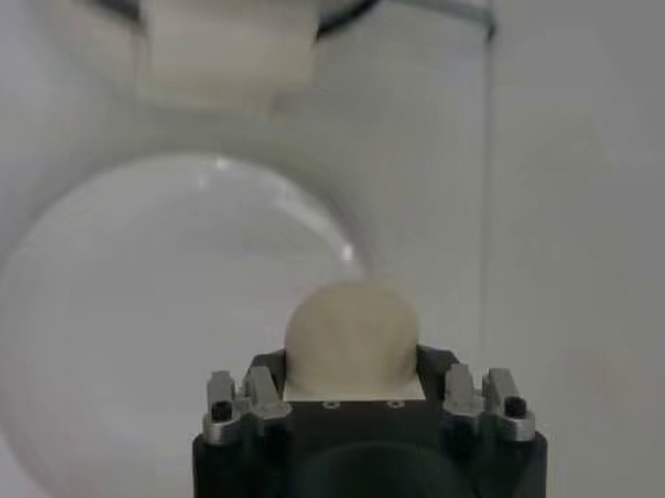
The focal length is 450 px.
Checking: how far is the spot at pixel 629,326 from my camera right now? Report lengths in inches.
24.1 inches.

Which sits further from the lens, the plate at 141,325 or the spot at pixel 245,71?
The plate at 141,325.

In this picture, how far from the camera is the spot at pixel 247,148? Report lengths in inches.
16.6 inches.

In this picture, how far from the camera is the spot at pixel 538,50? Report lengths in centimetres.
56.2 centimetres.

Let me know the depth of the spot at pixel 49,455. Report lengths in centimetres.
34.7 centimetres.

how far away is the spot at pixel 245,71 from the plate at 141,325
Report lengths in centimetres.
25.0 centimetres.

